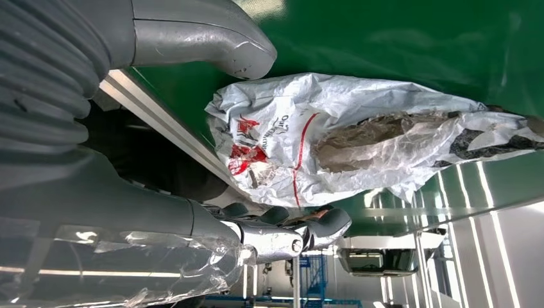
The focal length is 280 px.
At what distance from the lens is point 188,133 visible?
39.5 centimetres

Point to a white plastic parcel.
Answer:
(334, 138)
